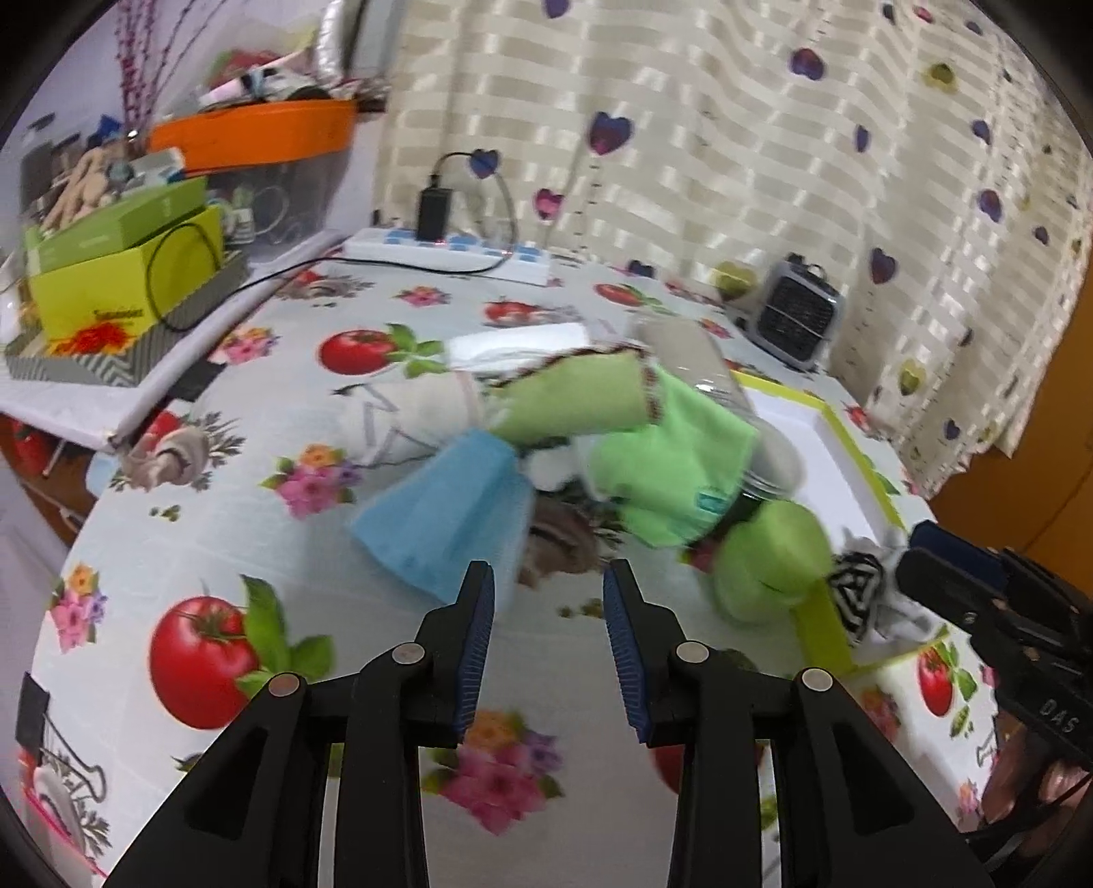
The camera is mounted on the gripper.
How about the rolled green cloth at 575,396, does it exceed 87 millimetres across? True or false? false
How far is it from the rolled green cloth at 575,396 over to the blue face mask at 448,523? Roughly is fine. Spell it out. ninety-five millimetres
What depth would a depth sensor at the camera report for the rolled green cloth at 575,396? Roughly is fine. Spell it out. two hundred twenty-three millimetres
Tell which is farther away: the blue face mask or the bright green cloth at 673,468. the bright green cloth
